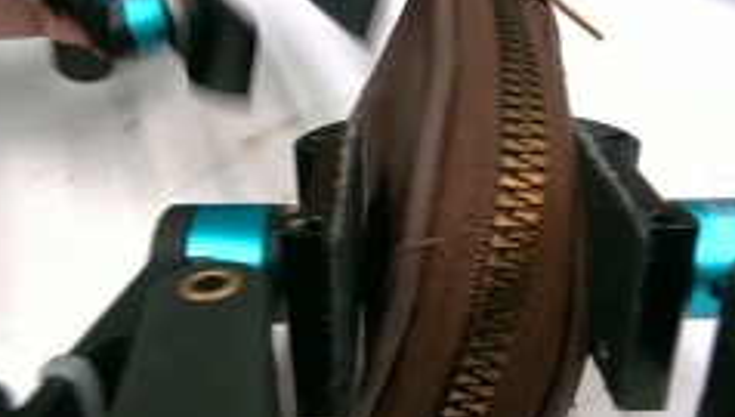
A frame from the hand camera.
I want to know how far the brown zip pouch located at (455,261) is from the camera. It's about 8.7 centimeters away.
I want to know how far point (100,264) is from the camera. It's about 22.6 centimeters away.
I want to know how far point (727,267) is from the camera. It's about 8.3 centimeters away.
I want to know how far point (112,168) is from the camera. It's about 26.0 centimeters away.
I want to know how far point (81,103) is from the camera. It's about 29.7 centimeters away.
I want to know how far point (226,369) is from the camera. It's about 6.2 centimeters away.
